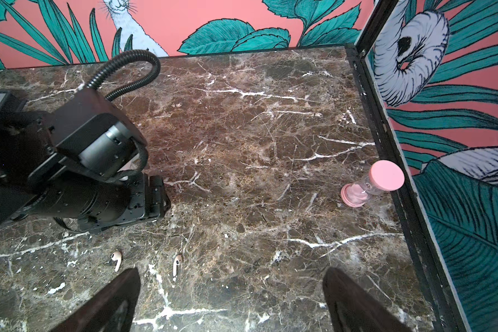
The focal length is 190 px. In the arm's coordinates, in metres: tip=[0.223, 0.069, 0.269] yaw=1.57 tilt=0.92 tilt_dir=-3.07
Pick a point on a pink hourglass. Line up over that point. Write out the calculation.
Pink hourglass: at (384, 179)
Going straight down, the gripper lands at: (242, 271)
Error right in the image: about 0.213 m
Error up in the image: about 0.110 m
Image right, in the arm's axes = (cos(yaw), sin(yaw)) = (cos(1.57), sin(1.57)) = (0.001, 1.000)
Image up, in the arm's axes = (-sin(yaw), cos(yaw)) = (-1.000, 0.001)
Move = error right * image right + error up * image up = 0.213 * (0.001, 1.000) + 0.110 * (-1.000, 0.001) = (-0.110, 0.213) m
New position = tip + move = (0.223, 0.069) + (-0.110, 0.213) = (0.113, 0.282) m
Distance to move = sqrt((-0.110)^2 + 0.213^2) = 0.240 m
Lined up already (within 0.02 m)? 0.240 >= 0.02, so no
